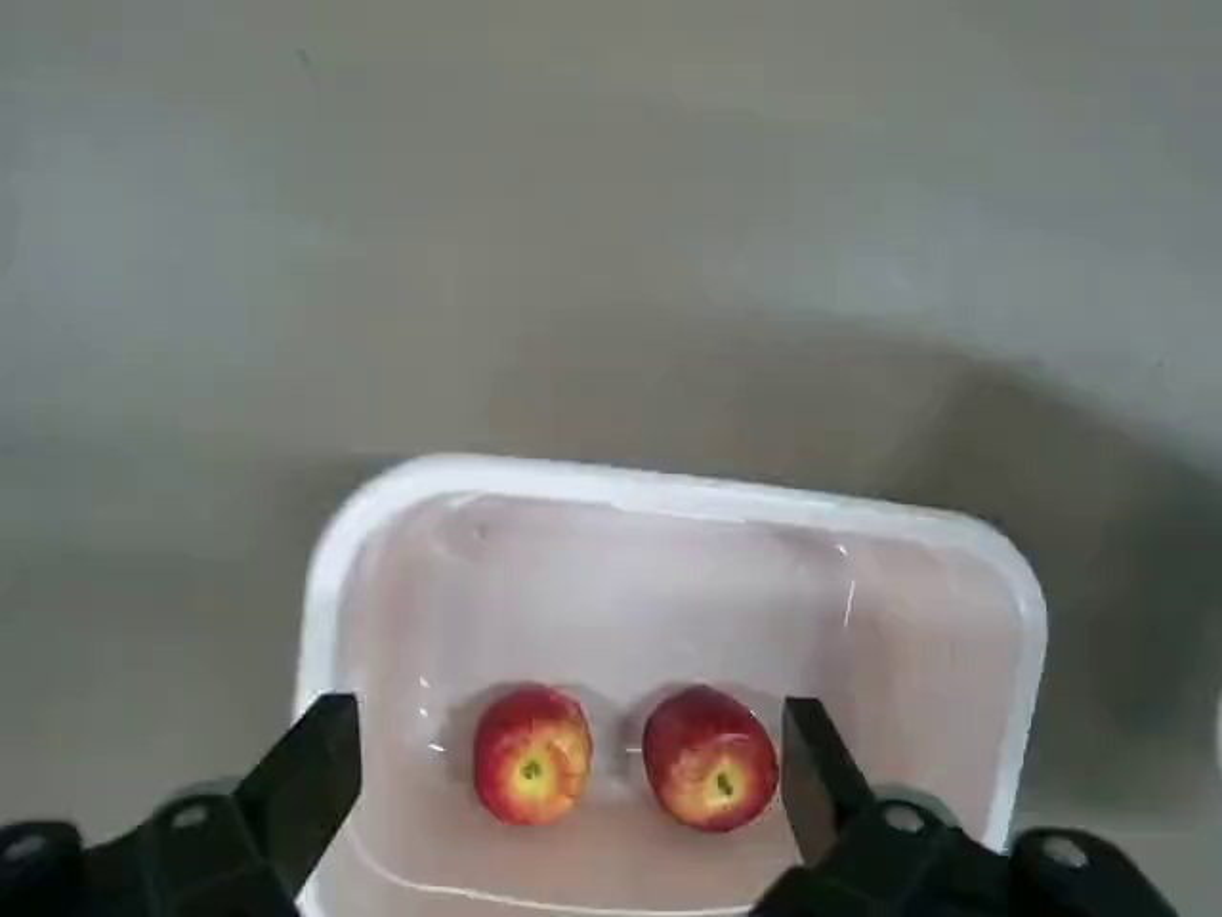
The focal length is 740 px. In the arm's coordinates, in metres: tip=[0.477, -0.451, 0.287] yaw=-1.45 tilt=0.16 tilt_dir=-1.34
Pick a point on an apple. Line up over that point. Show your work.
Apple: pixel (711, 755)
Spot straight below the gripper: (532, 504)
Error right in the picture ~ 0.092 m
Error up in the picture ~ -0.131 m
Picture right, in the arm's axes = (cos(yaw), sin(yaw)) = (cos(-1.45), sin(-1.45)) = (0.121, -0.993)
Picture up, in the arm's axes = (-sin(yaw), cos(yaw)) = (0.993, 0.121)
Move = error right * picture right + error up * picture up = 0.092 * (0.121, -0.993) + (-0.131) * (0.993, 0.121) = (-0.119, -0.107) m
New position = tip + move = (0.477, -0.451) + (-0.119, -0.107) = (0.358, -0.558) m
Distance to move = sqrt((-0.119)**2 + (-0.107)**2) = 0.160 m
Lined up to begin with (within 0.02 m)? 0.160 >= 0.02, so no
